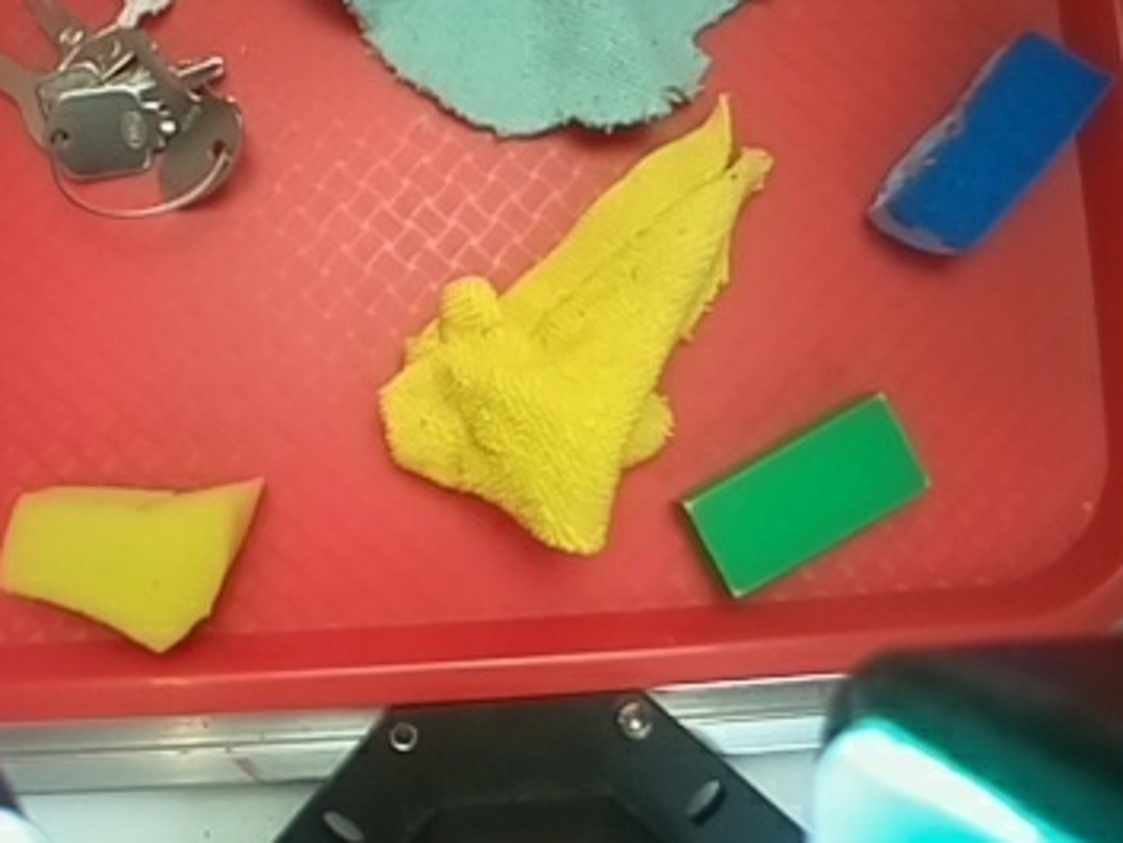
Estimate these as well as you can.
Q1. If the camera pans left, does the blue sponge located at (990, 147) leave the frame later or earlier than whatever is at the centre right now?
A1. earlier

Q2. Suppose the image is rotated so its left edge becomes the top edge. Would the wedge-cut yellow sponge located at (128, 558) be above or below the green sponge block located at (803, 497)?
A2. above

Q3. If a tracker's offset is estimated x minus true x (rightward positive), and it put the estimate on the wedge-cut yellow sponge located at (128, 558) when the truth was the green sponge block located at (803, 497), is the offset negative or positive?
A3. negative

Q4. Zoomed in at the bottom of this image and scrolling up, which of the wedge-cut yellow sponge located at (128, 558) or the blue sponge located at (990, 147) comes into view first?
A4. the wedge-cut yellow sponge

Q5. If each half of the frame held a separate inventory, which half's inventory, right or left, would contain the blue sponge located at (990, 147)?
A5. right

